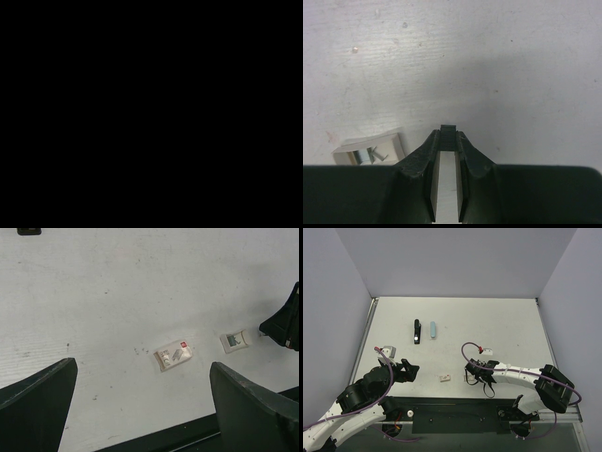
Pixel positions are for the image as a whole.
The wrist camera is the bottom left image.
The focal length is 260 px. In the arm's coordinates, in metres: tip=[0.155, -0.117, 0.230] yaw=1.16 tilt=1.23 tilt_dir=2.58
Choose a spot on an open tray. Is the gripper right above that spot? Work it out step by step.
Open tray: at (234, 340)
Going straight down, the gripper lands at: (87, 396)
Gap right in the image ≈ 0.244 m
Gap up in the image ≈ 0.104 m
Image right, in the arm's axes = (cos(yaw), sin(yaw)) = (cos(1.16), sin(1.16)) = (0.399, 0.917)
Image up, in the arm's axes = (-sin(yaw), cos(yaw)) = (-0.917, 0.399)
Move = gap right · image right + gap up · image up = 0.244 · (0.399, 0.917) + 0.104 · (-0.917, 0.399) = (0.002, 0.265) m
Goal = tip + move = (0.155, -0.117) + (0.002, 0.265) = (0.157, 0.148) m
Length of the move = √(0.002² + 0.265²) = 0.265 m
Lined up (within 0.02 m)? 0.265 ≥ 0.02, so no
